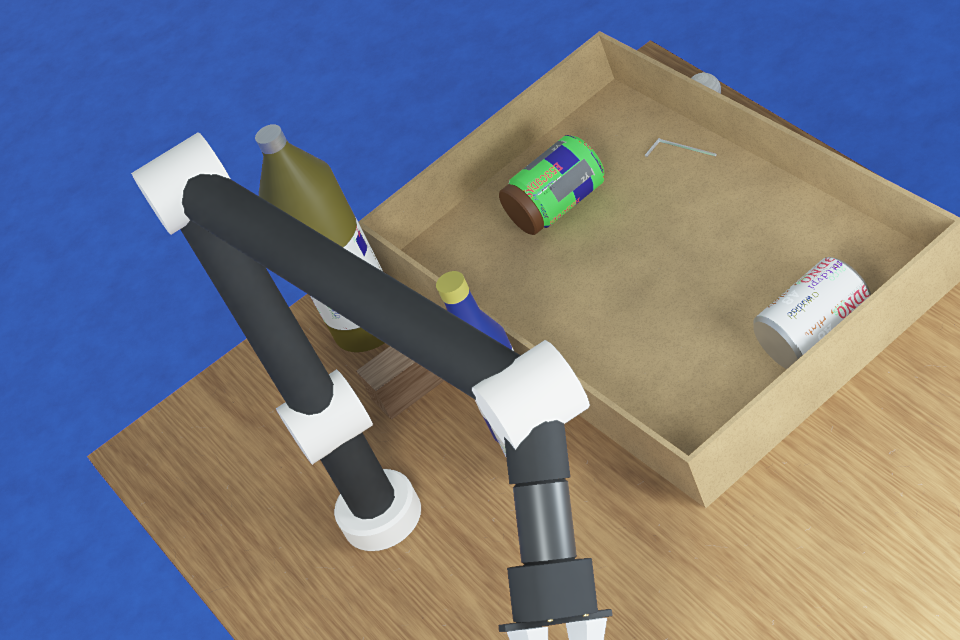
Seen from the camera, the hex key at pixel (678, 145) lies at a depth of 2.39m.
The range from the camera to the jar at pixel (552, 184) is 2.32m.
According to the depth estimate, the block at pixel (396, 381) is 2.21m from the camera.
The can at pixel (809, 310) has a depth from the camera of 2.05m.
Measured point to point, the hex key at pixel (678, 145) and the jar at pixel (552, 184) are 0.18m apart.
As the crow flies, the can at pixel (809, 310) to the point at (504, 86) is 2.11m.
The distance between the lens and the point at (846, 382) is 2.06m.
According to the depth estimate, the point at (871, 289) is 2.13m from the camera.
